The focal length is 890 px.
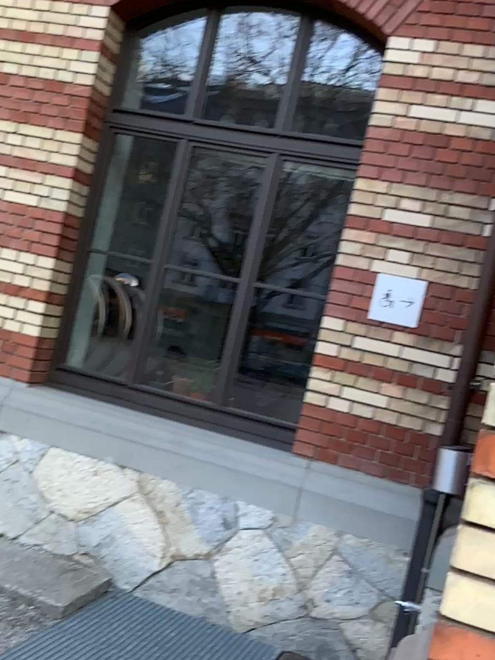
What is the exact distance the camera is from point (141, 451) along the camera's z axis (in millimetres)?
4929

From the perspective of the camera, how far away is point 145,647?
4.23 metres

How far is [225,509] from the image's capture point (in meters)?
4.89

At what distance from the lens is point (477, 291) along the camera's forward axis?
4.69 m

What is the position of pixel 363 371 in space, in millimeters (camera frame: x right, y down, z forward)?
(624, 222, 4850)

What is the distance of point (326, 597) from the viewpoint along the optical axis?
478 cm

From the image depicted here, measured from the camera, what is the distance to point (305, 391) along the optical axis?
16.1 feet

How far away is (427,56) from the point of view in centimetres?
484

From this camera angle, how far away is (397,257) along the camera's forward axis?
4.83 meters

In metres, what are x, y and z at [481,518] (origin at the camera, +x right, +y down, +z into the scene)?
(0.32, 0.26, 1.26)

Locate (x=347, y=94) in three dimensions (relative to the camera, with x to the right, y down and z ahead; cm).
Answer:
(55, -130, 496)

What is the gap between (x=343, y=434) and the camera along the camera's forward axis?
15.9ft
